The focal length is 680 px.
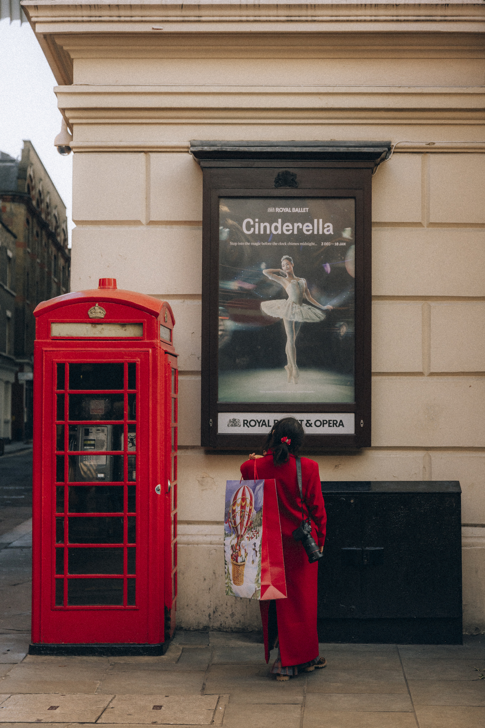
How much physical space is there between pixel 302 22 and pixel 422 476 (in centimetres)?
395

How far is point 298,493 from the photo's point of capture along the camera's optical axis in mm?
4453

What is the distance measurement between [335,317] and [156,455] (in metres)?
1.93

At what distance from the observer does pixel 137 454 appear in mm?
4840

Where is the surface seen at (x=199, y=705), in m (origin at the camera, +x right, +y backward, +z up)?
(-0.25, -4.07, -2.04)

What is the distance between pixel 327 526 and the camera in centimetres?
519

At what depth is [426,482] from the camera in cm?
543

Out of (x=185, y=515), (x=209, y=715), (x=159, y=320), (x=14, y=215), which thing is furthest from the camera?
(x=14, y=215)

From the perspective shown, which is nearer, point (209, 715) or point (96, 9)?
point (209, 715)

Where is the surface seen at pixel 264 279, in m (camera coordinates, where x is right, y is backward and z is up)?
(0.18, -5.68, 0.71)

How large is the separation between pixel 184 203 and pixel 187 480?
2.36 metres

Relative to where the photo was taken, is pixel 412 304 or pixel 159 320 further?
pixel 412 304

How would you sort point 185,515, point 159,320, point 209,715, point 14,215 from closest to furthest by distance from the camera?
point 209,715, point 159,320, point 185,515, point 14,215

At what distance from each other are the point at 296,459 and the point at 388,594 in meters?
1.51

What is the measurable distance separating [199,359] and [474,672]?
122 inches

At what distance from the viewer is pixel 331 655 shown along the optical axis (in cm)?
495

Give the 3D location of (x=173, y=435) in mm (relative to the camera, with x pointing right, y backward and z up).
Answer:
(-555, -5477, -576)

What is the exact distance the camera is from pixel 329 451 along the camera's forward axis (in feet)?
18.8

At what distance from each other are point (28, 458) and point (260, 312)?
75.1 feet

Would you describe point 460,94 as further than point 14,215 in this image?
No

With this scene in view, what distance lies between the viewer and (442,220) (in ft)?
19.0

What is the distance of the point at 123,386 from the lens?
482 cm

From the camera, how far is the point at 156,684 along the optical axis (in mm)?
4375
